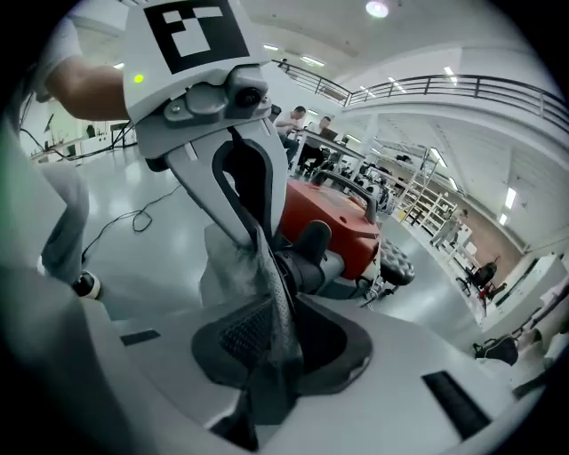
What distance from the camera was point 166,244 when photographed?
482 mm

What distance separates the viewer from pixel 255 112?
90 millimetres

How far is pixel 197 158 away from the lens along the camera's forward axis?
0.080 metres

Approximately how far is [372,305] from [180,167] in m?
0.800

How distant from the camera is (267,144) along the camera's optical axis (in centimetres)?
10.9

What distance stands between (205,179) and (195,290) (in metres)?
0.490

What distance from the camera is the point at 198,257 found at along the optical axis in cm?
50.3

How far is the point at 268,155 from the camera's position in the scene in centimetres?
11.2

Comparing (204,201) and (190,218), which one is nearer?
(204,201)

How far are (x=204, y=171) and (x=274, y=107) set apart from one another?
9.280ft

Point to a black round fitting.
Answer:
(307,251)

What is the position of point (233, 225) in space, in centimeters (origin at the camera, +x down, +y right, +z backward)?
(-0.1, -4.3, -10.4)

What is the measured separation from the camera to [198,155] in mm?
80

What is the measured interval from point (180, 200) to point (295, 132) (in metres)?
2.143

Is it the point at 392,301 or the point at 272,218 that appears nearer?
the point at 272,218

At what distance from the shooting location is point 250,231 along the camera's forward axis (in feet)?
0.374

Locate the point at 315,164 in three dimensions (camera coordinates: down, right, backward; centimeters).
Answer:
(-133.5, 61.5, -268.3)
